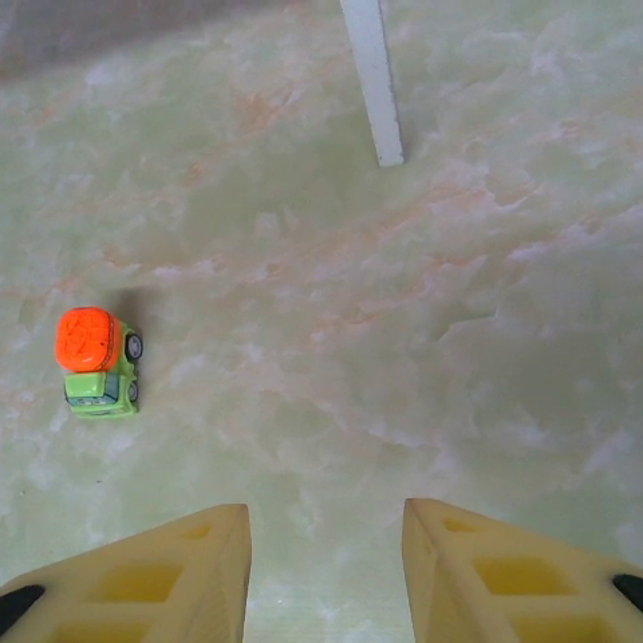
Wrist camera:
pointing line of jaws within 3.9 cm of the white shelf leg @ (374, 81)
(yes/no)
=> No.
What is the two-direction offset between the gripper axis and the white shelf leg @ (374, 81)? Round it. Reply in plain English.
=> It's 2 cm right and 7 cm up in the gripper's frame.
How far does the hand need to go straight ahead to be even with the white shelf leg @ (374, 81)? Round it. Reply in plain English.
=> Looks like 15 cm.
